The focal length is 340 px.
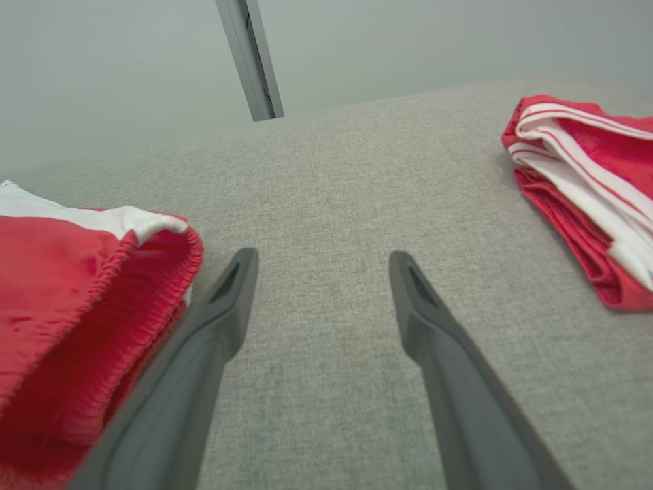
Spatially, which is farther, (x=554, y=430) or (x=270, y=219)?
(x=270, y=219)

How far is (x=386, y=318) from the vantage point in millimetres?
148

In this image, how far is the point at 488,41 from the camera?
1.839ft

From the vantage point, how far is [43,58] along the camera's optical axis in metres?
0.56

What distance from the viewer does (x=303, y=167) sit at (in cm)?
25.3

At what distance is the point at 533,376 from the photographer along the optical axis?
12.3cm

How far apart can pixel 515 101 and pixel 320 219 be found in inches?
9.11

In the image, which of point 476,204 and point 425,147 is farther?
point 425,147

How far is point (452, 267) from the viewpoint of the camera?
0.537ft

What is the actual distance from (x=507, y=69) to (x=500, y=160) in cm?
49.3

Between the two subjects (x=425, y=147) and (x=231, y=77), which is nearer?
(x=425, y=147)

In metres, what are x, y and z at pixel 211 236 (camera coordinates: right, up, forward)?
(-0.071, 0.005, 0.207)

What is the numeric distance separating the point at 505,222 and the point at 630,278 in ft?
0.20

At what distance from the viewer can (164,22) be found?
0.54m

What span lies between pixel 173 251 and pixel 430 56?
60.0cm

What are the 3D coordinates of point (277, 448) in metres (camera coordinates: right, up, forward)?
(-0.017, -0.073, 0.119)

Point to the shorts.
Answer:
(30, 307)

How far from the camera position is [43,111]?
0.62 meters
